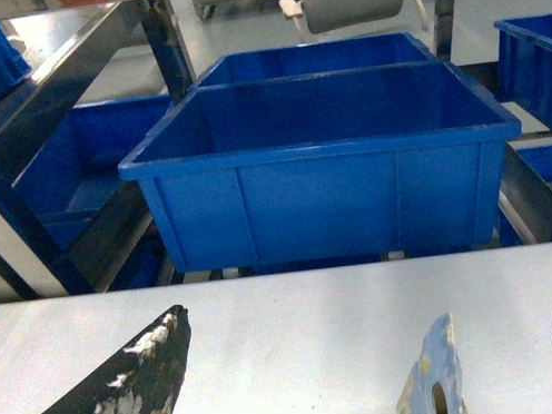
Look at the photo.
- How big is the gap between the gripper tips and the bag at 430,408, in meters? Just the number.
= 0.203
